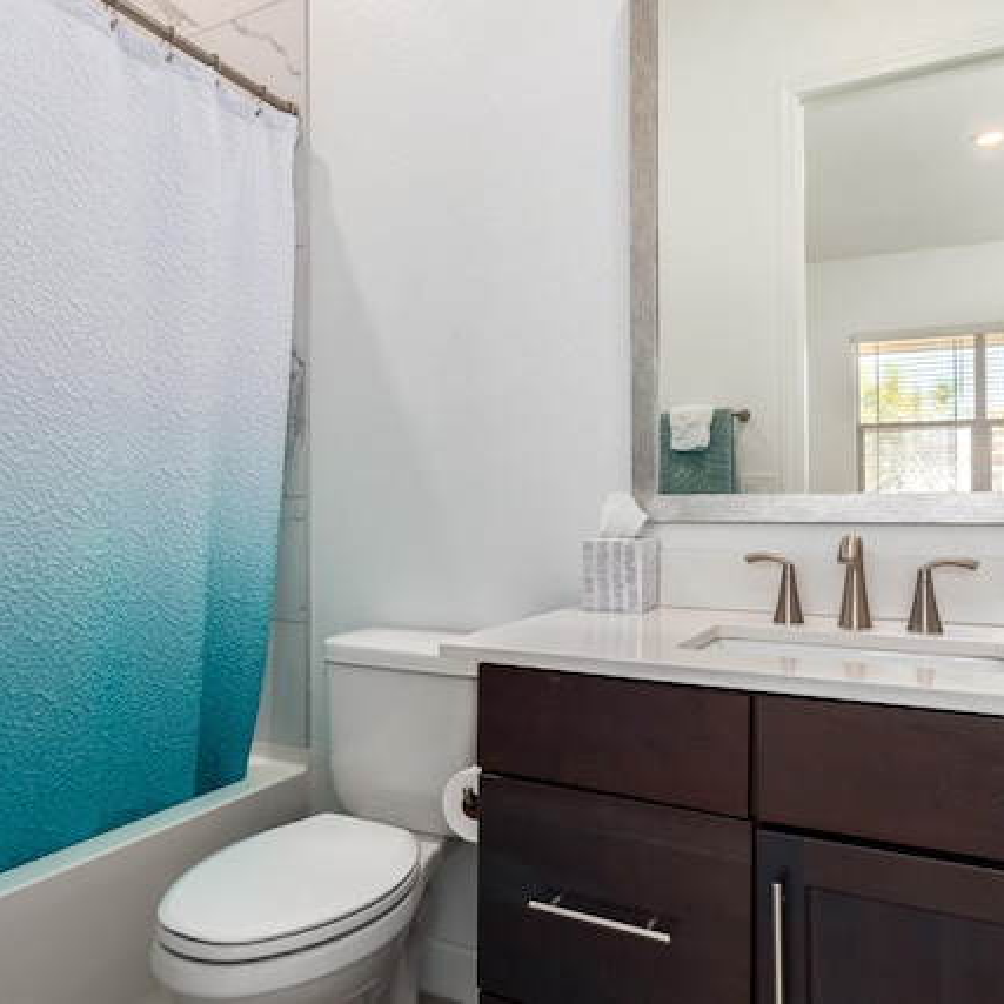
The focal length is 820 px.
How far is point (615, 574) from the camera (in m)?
1.446
